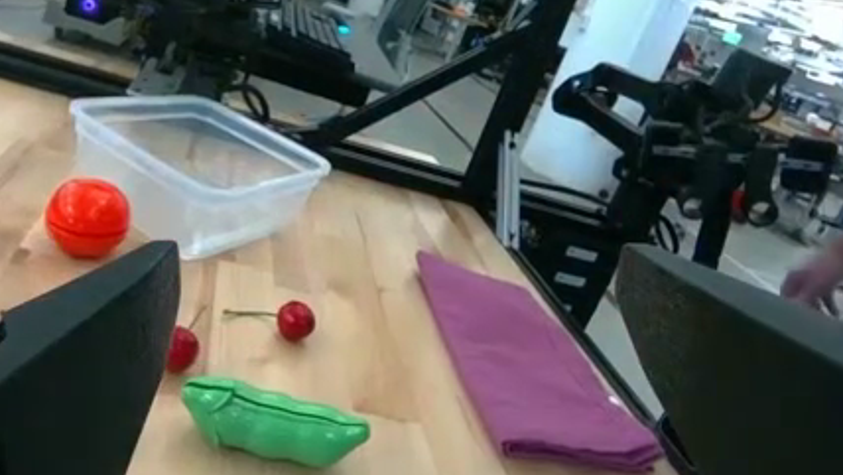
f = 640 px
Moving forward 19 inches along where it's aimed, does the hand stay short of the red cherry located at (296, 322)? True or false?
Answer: false
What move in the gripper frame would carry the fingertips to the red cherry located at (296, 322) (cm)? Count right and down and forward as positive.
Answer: [-4.3, 18.9, 26.2]
